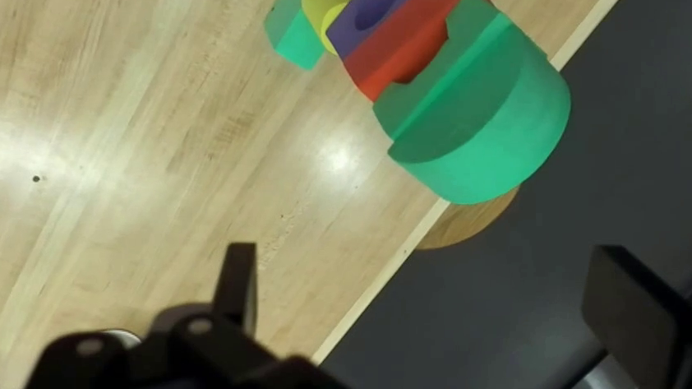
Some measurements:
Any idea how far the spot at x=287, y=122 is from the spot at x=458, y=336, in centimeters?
I get 210.4 centimeters.
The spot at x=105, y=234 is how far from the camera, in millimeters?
Close to 641 millimeters.
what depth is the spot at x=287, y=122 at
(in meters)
0.625 meters or so.
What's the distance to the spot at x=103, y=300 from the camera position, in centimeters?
Approximately 68.8 centimeters.
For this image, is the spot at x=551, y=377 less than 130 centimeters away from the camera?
no
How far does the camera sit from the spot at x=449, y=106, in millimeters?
That's 275 millimeters.
